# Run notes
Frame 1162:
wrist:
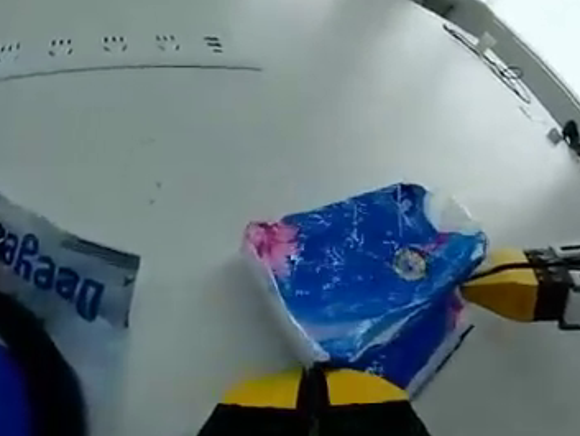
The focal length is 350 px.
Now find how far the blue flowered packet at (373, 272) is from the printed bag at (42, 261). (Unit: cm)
About 13.3 centimetres
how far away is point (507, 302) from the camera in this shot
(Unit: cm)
About 16.6 centimetres
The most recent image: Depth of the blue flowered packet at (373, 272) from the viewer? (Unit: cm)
About 14.6 centimetres
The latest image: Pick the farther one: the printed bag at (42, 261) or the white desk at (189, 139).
The white desk
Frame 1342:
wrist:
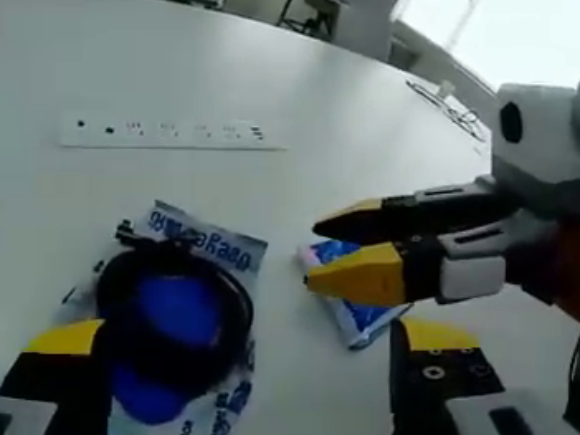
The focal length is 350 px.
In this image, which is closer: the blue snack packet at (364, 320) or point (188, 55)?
The blue snack packet at (364, 320)
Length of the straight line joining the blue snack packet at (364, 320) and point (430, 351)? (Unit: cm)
About 20.9 centimetres
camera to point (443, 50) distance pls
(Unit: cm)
About 213.5 centimetres
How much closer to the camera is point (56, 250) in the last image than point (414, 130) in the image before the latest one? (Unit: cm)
11.2 centimetres
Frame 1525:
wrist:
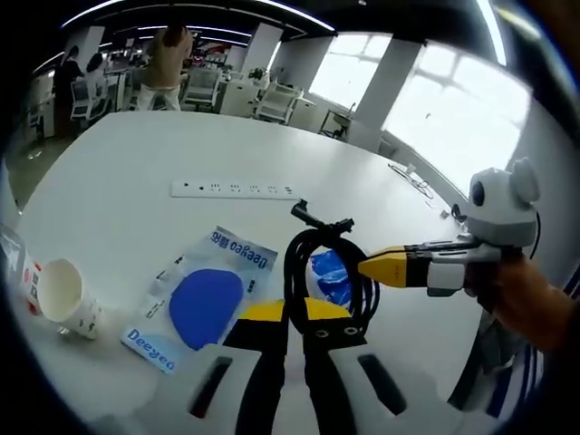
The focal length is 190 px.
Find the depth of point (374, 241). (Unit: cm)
About 41.7 centimetres
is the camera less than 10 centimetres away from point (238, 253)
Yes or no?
No
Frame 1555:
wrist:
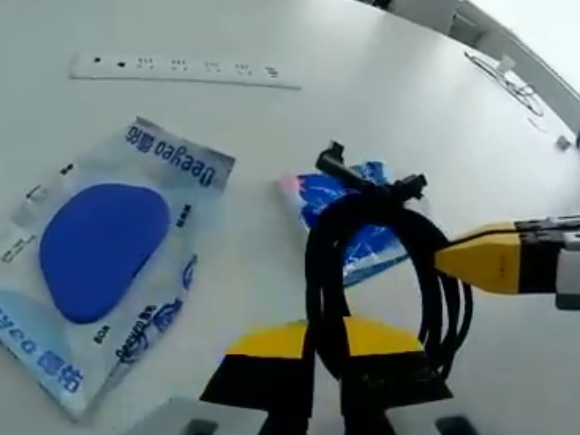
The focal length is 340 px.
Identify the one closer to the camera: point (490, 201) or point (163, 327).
Point (163, 327)
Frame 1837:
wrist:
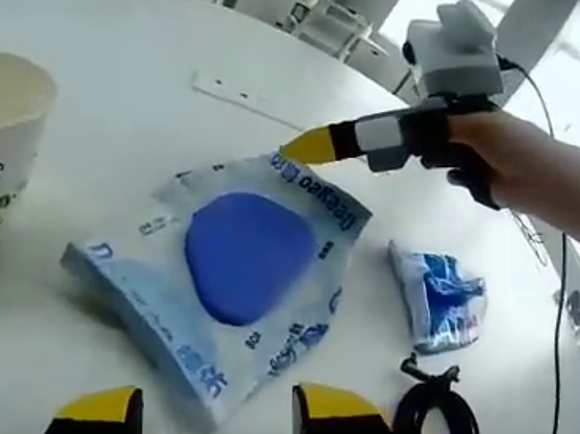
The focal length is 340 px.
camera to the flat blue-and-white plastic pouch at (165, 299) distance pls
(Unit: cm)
About 14.8 centimetres
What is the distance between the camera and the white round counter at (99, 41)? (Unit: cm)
About 30.4 centimetres
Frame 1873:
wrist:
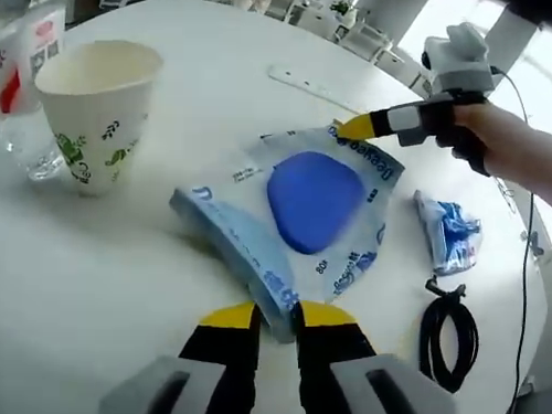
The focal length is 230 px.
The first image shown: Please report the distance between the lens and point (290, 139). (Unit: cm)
About 22.8 centimetres
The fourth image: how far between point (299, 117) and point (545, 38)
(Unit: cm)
About 230.9 centimetres
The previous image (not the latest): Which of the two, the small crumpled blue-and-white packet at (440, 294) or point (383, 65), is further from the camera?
Point (383, 65)
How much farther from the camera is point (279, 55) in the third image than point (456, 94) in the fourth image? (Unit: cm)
363.1 centimetres
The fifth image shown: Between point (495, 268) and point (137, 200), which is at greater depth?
Point (495, 268)
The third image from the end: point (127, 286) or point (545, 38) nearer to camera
Point (127, 286)
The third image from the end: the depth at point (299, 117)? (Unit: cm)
About 36.7 centimetres
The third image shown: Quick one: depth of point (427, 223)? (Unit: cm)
About 67.3 centimetres
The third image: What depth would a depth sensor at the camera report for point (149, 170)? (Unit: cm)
About 31.4 centimetres
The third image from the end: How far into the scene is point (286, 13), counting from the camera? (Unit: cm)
About 58.7 centimetres
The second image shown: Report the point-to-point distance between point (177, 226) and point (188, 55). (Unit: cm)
About 40.4 centimetres
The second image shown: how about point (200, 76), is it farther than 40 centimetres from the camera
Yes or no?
Yes
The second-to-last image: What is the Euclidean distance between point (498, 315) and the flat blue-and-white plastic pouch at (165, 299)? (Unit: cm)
About 46.8 centimetres
